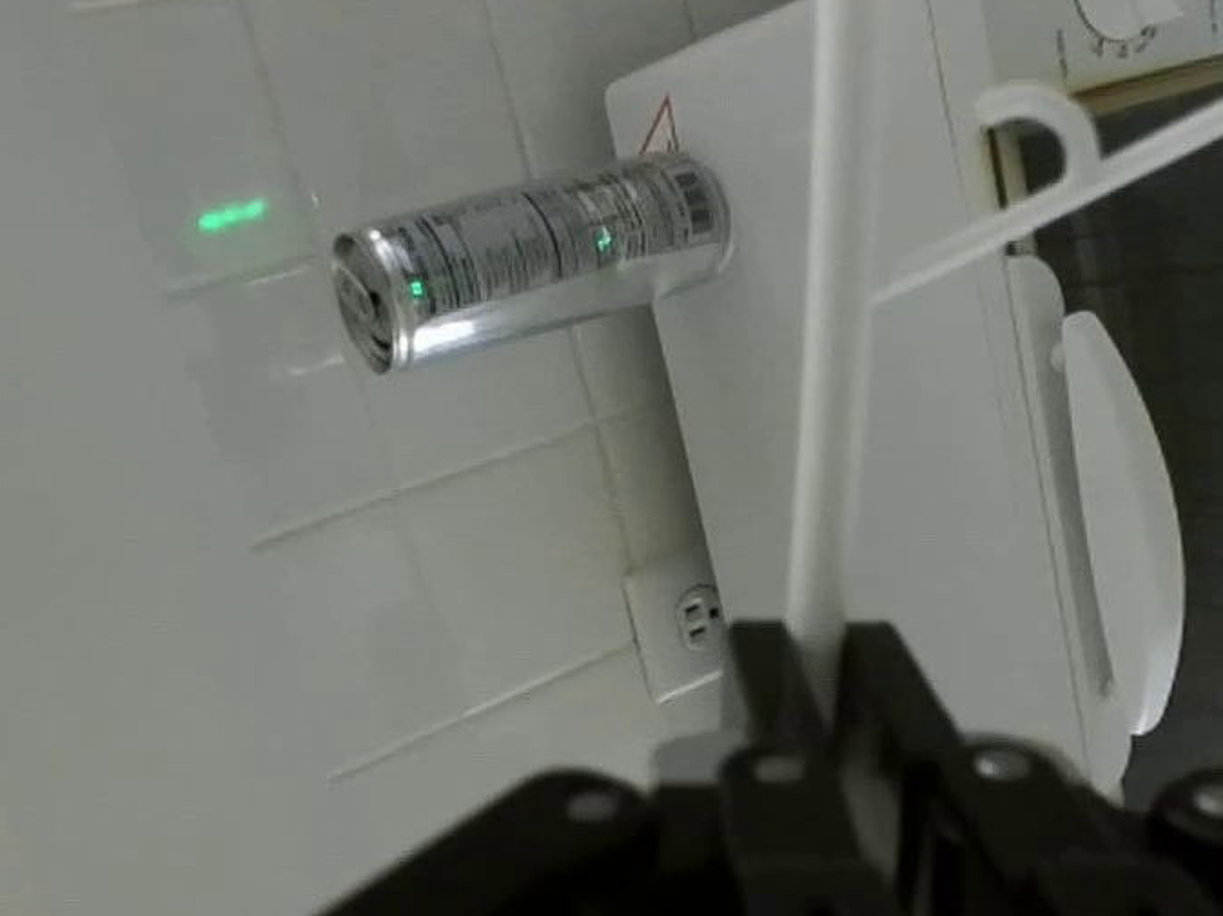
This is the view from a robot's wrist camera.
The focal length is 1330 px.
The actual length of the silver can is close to 6 inches.
